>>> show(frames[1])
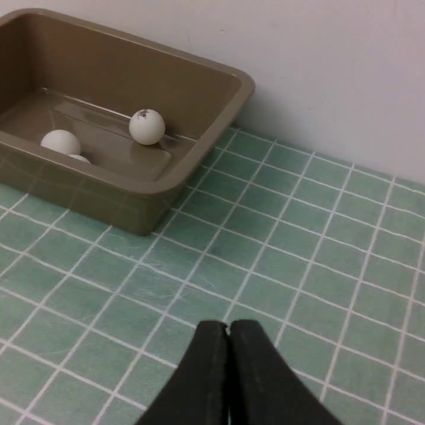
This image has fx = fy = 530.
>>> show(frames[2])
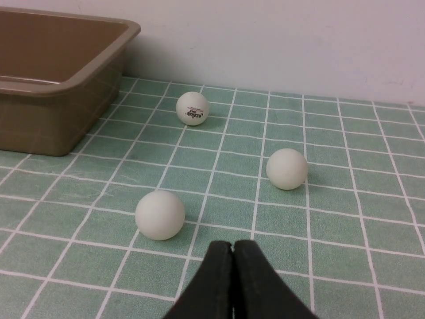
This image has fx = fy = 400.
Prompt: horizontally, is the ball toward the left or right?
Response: Right

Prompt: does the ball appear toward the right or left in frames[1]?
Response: Left

